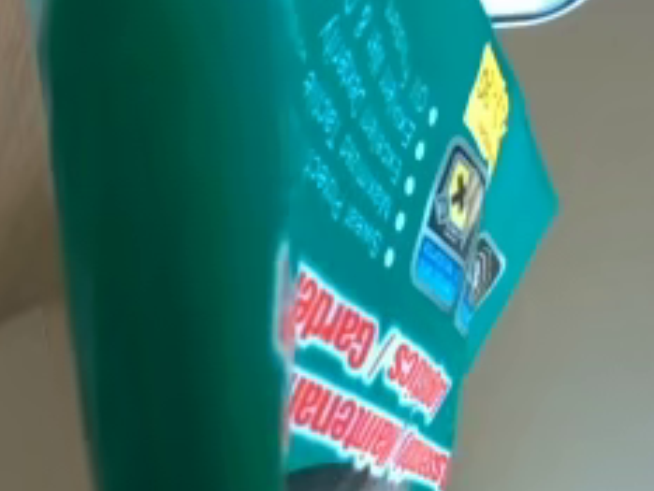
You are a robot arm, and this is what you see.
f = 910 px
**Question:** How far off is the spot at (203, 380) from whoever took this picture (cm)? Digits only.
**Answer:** 6.2

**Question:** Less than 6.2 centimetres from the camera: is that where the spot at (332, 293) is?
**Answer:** No

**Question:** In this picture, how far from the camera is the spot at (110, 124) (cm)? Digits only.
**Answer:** 6.3

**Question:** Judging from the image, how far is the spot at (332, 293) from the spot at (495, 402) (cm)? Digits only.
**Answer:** 58.5

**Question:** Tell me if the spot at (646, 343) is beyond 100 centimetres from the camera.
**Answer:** No

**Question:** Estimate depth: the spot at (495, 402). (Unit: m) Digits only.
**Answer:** 0.687

